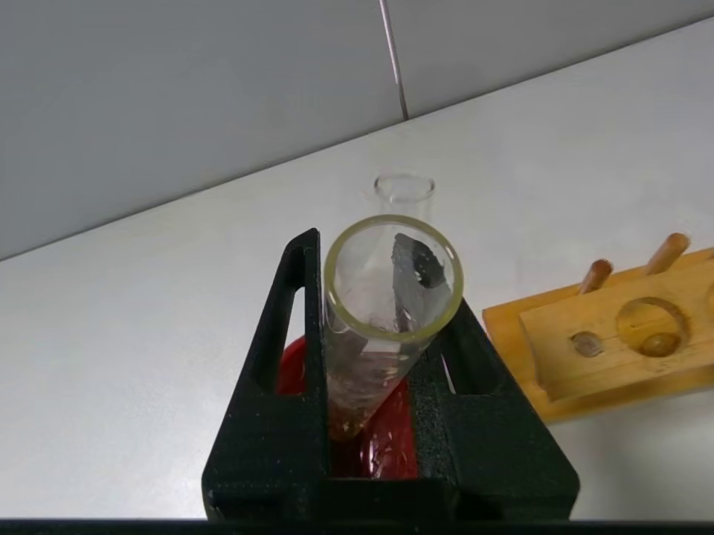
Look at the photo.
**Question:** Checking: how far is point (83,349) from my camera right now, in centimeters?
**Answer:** ~33.9cm

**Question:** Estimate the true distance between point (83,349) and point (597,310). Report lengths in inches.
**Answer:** ~13.1in

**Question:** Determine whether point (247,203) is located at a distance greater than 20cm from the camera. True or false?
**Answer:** True

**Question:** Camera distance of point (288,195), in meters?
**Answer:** ~0.353m

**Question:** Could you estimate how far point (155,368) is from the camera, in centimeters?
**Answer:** ~32.0cm

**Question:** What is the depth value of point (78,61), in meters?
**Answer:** ~0.258m

